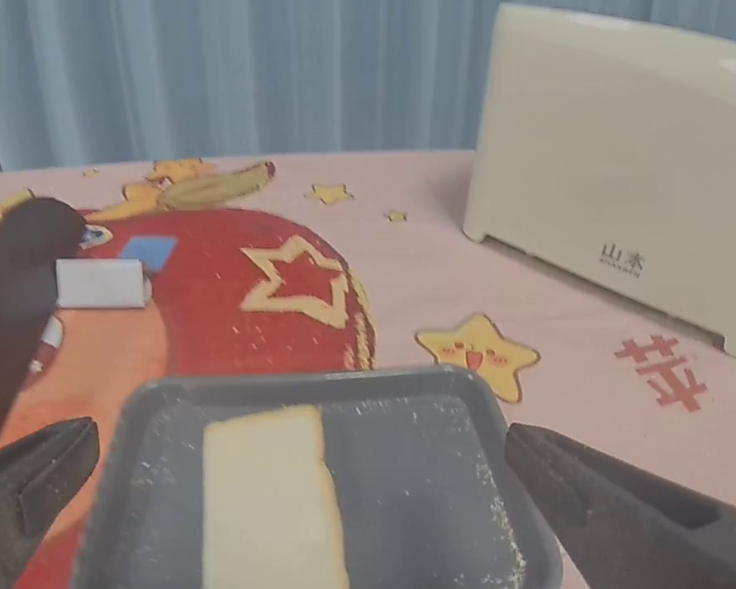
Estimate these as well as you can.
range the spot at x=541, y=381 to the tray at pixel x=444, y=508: 8.6 cm
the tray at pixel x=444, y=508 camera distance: 15.4 cm
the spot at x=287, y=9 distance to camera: 72.2 cm
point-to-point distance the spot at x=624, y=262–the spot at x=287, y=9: 78.8 cm
